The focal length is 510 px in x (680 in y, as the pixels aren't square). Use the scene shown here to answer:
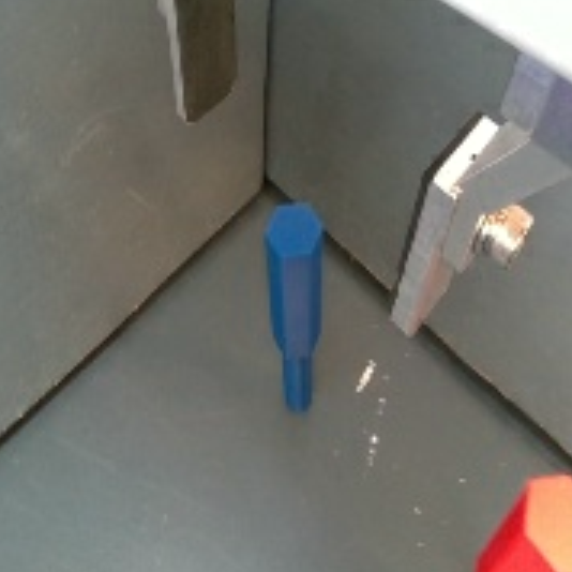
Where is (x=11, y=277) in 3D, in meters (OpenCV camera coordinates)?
(-0.146, -0.003, 0.260)

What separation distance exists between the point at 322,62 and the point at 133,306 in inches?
6.46

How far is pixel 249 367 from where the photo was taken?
0.283m

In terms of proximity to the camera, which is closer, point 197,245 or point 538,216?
point 538,216

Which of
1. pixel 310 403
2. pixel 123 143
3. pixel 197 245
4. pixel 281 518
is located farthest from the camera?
pixel 197 245

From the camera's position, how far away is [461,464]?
254mm

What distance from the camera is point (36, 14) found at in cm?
26.5

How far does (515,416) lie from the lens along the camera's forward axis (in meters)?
0.265

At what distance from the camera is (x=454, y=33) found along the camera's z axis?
10.85 inches

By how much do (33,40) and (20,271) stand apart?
9.4 centimetres

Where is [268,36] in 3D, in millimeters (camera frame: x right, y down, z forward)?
(-12, -127, 343)

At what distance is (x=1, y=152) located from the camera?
0.843ft

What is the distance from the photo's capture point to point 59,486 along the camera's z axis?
25.3cm

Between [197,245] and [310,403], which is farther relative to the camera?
[197,245]

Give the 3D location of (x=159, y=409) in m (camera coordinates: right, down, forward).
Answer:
(-0.069, 0.051, 0.272)

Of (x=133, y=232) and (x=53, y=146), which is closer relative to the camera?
(x=53, y=146)

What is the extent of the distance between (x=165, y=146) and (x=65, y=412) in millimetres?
130

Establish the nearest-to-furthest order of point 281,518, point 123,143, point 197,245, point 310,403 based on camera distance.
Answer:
point 281,518, point 310,403, point 123,143, point 197,245

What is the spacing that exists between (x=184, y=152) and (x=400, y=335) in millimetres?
154

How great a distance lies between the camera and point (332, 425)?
26.5cm

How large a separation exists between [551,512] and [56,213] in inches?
9.86

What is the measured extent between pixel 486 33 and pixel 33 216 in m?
0.251

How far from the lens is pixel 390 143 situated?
296mm
